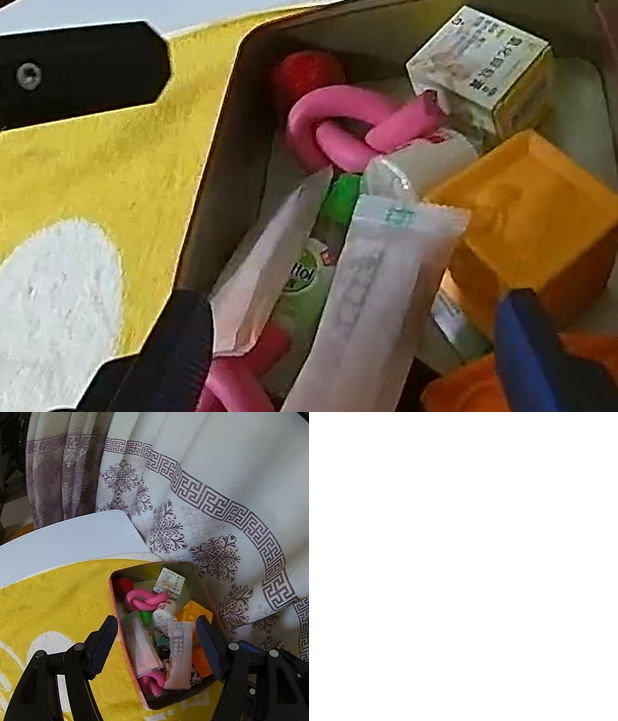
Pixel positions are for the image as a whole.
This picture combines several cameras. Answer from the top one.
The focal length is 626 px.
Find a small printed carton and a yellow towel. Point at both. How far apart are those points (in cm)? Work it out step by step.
Small printed carton: at (479, 65), depth ~ 26.4 cm
Yellow towel: at (40, 162), depth ~ 39.8 cm
Gap across the image ~ 27.7 cm
Depth gap = 39.8 - 26.4 = 13.4 cm
Distance = sqrt(gap across the image**2 + depth gap**2) = sqrt(27.7**2 + 13.4**2) = 30.8 cm
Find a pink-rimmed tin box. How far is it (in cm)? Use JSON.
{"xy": [212, 162], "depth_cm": 26.6}
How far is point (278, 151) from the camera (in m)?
0.311
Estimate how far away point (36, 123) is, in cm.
11.7
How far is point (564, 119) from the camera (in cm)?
28.2
